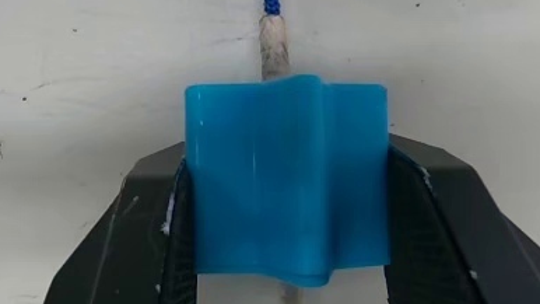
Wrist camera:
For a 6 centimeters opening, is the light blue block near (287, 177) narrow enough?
yes
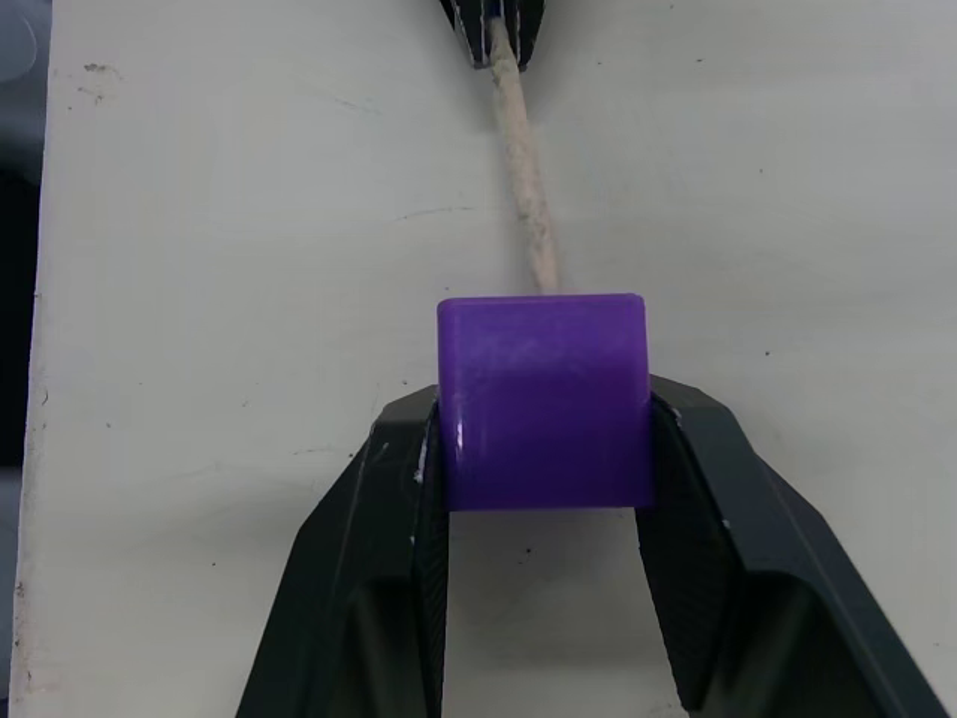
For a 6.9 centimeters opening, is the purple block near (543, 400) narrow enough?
yes
